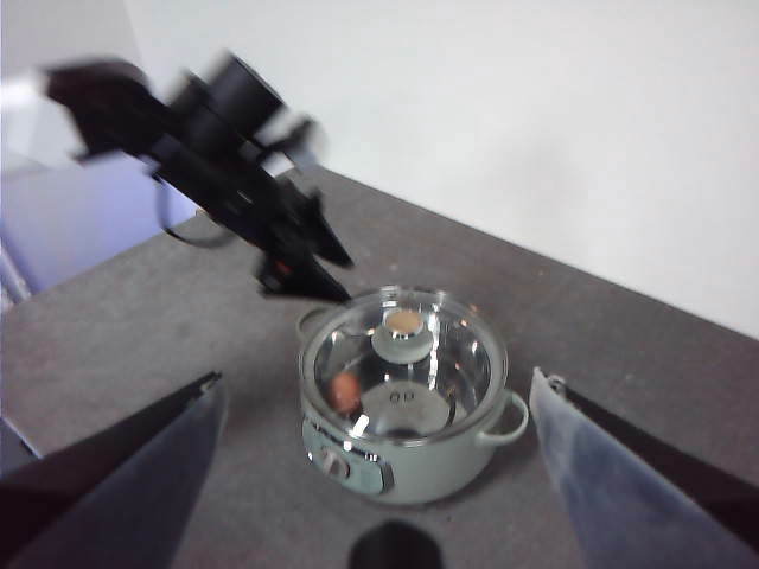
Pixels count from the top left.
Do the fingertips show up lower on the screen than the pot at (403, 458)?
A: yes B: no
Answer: B
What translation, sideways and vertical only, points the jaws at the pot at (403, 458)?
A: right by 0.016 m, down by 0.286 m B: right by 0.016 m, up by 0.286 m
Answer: A
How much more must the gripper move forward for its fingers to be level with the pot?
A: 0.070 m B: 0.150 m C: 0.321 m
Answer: C
